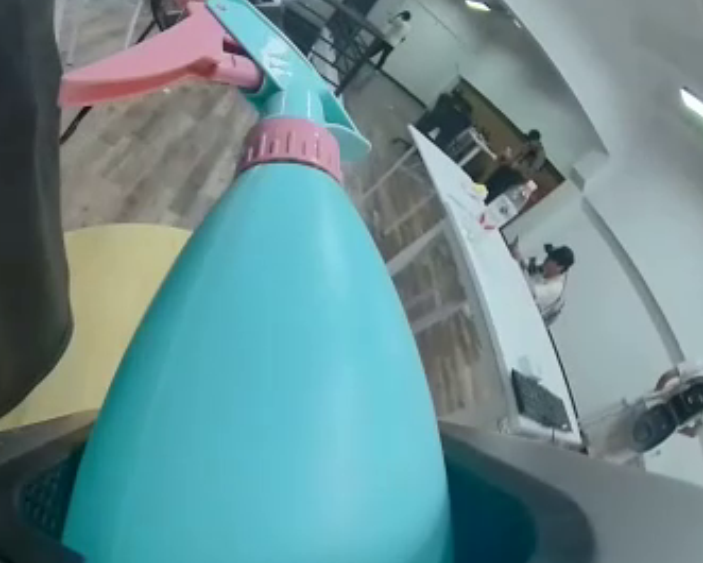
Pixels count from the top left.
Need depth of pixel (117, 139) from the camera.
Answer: The estimated depth of pixel (117, 139) from the camera is 4.6 feet.
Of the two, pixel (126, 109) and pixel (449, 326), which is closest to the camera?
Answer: Of the two, pixel (126, 109) and pixel (449, 326), the one nearest the camera is pixel (126, 109).
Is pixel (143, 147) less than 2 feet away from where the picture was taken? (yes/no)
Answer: No.
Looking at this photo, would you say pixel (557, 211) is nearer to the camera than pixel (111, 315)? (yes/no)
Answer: No.
